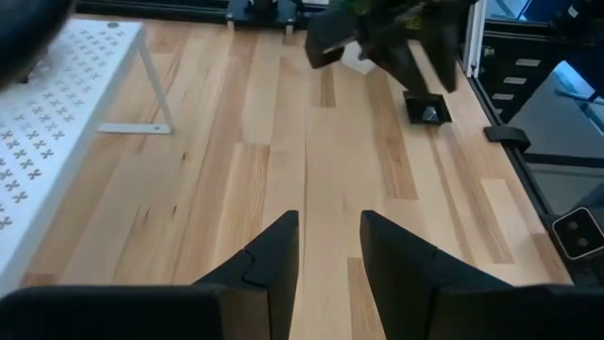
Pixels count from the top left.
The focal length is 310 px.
**Question:** Suppose you drive the end effector forward by 21 inches. Would you still come up short of the square black mini plate at 427,108?
**Answer:** No.

**Question:** left or right to line up w/ the square black mini plate at 427,108?
**Answer:** Right.

